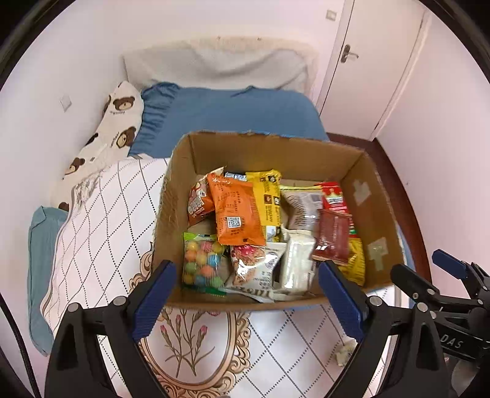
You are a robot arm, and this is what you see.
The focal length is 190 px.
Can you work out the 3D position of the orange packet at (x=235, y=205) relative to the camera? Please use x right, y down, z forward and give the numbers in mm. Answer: [-13, -2, 221]
